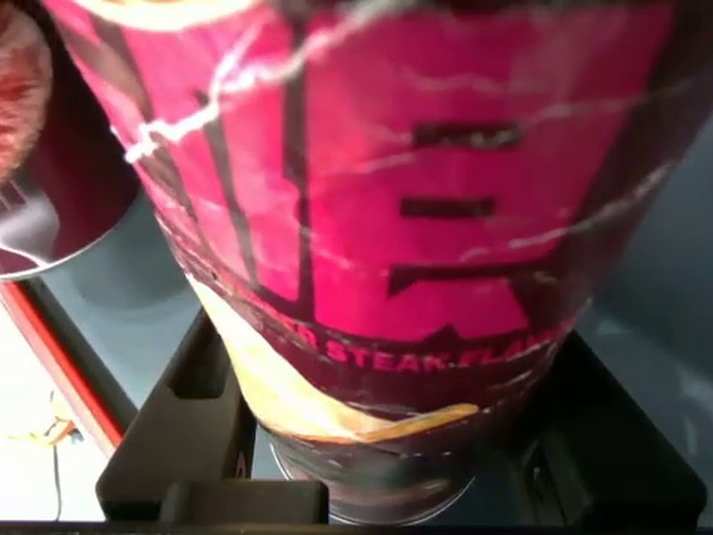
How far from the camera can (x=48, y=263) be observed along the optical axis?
0.444 ft

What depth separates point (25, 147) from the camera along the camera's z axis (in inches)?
4.54

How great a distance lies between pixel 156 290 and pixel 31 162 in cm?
8.2

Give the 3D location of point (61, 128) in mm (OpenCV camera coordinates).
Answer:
(-75, -35, 119)

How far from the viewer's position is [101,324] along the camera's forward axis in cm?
18.9

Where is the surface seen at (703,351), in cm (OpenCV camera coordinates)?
(11.6, 2.8, 16.6)

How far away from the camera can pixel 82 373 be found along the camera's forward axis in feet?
0.591

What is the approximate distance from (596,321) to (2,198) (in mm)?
187

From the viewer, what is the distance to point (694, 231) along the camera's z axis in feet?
0.616

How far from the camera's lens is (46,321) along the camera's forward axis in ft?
0.630

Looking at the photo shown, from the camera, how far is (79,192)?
0.130 meters

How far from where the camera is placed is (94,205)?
135 mm

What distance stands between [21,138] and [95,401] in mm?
101

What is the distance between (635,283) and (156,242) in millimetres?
189

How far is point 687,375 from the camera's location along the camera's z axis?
0.535 feet

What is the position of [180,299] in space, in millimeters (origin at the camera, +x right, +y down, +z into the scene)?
(-69, 13, 189)
